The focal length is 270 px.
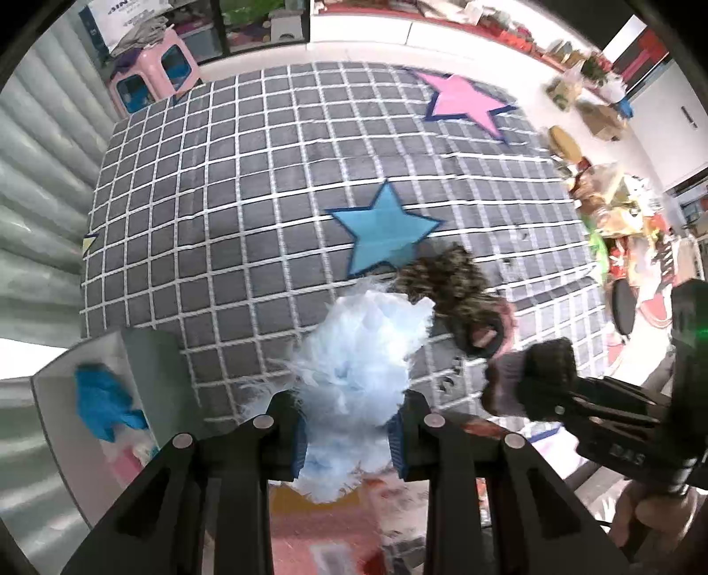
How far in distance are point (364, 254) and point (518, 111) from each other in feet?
1.607

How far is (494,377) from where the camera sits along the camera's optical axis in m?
0.195

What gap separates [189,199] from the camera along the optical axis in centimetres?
29.6

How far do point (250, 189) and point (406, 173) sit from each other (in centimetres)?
20.6

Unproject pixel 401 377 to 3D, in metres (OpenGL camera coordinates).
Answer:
(0.020, -0.027, -0.094)

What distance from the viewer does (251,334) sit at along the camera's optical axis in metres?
0.285

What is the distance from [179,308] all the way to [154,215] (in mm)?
141

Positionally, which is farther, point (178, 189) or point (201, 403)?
point (178, 189)

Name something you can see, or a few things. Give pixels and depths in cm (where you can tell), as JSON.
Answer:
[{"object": "blue cloth", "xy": [104, 407]}, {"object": "pink stool", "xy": [151, 75]}, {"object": "grey checked mat", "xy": [221, 199], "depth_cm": 30.1}]

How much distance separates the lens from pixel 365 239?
1.028 feet

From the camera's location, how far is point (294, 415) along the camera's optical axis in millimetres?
87

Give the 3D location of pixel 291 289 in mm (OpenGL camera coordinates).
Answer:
(-61, 13, -297)

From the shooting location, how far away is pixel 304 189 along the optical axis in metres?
0.314

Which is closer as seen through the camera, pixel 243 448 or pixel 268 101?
pixel 243 448

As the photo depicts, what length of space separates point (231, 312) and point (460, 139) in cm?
41.9

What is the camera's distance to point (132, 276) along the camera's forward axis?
0.275 m

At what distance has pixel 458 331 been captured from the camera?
0.961ft

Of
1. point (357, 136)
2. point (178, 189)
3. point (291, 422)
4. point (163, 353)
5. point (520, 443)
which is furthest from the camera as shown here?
point (357, 136)
